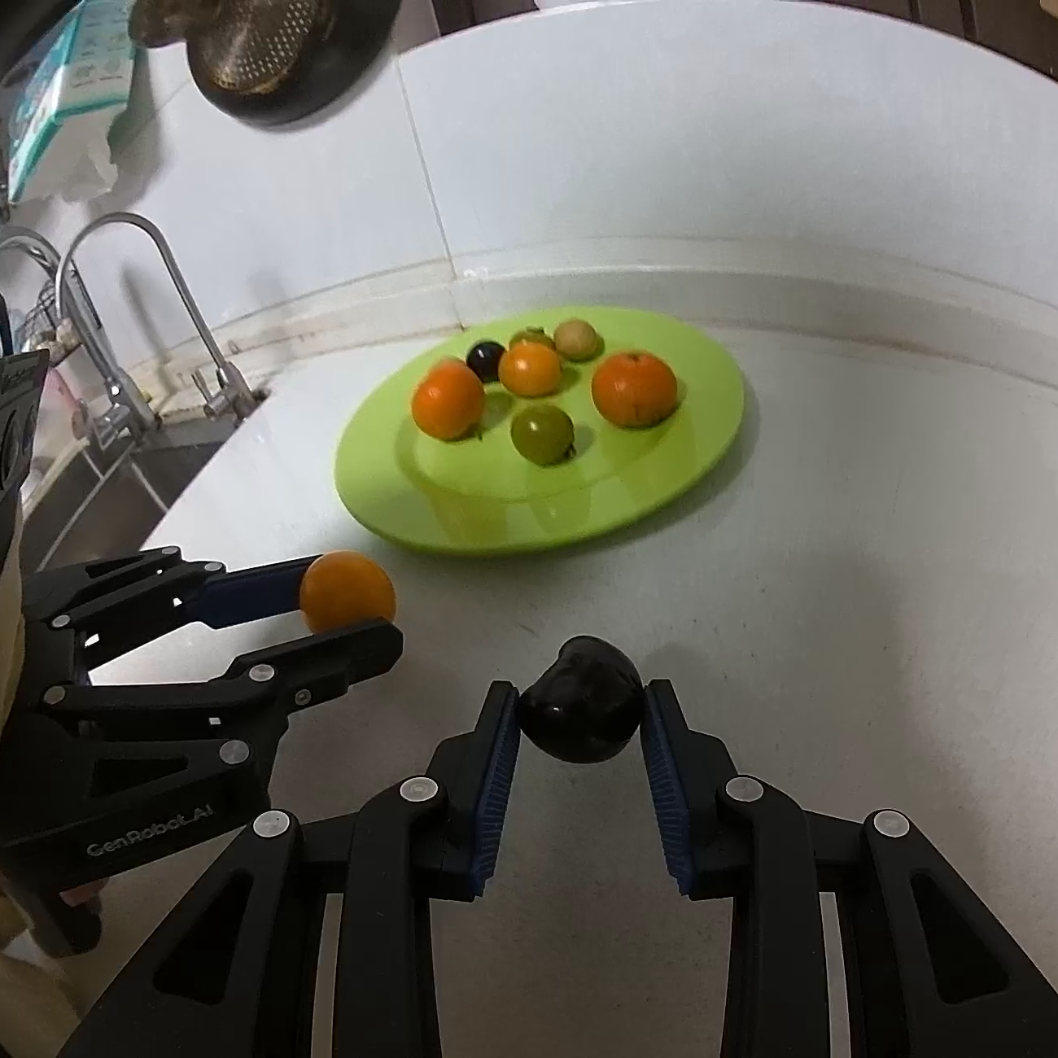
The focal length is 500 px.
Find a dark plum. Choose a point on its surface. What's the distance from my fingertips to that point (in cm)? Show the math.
Where the fingertips would meet: pixel (583, 697), depth ≈ 12.9 cm
Dark plum: pixel (583, 709), depth ≈ 10.7 cm
Ahead = object depth − fingertip depth = 10.7 − 12.9 = -2.2 cm
Right of the fingertips ≈ 0.0 cm
Down from the fingertips ≈ -0.4 cm
Total distance = √(ahead² + right² + down²) = √((-2.2)² + 0.0² + (-0.4)²) = 2.2 cm
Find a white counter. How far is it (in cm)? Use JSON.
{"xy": [939, 570], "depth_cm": 16.6}
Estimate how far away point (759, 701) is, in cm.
14.9
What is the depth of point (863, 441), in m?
0.219
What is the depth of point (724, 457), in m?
0.224
